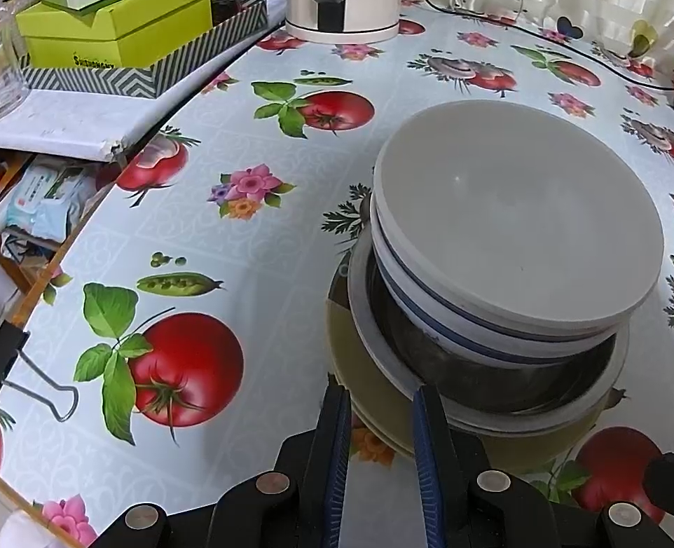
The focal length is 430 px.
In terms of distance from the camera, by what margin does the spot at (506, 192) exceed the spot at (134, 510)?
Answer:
89 millimeters
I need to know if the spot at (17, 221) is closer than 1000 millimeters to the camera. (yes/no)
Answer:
yes
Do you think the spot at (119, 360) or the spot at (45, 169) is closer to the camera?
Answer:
the spot at (119, 360)
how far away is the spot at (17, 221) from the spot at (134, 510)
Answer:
796 millimeters
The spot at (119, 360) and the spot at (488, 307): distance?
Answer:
199 millimeters
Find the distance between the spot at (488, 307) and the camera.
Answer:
112 millimeters
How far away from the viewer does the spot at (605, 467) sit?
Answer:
176 millimeters
